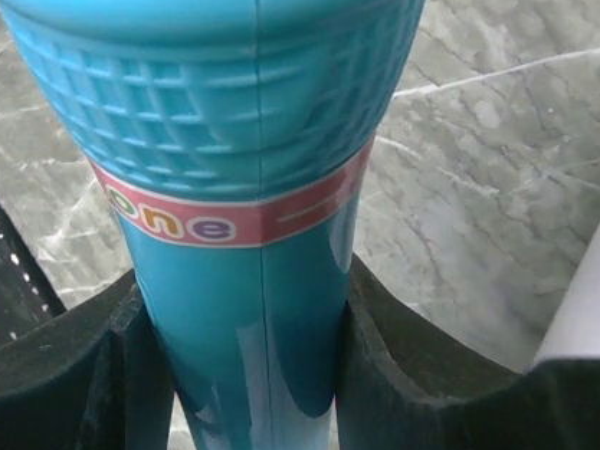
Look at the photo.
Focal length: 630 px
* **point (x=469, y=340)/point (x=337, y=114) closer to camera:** point (x=337, y=114)
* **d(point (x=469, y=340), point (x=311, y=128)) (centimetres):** 18.0
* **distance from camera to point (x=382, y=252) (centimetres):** 23.1
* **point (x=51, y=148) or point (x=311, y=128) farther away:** point (x=51, y=148)
